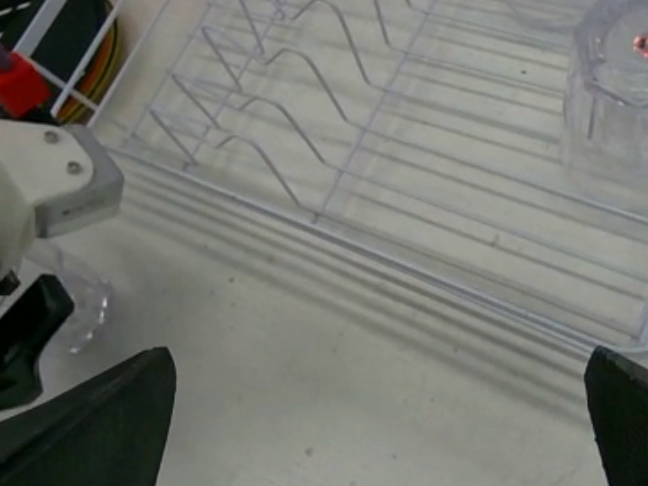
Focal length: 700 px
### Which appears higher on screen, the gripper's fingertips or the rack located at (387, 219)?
the rack located at (387, 219)

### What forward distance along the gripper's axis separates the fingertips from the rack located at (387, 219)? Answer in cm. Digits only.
21.2

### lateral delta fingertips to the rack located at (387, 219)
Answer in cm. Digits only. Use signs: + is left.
-0.5

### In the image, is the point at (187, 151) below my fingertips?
no

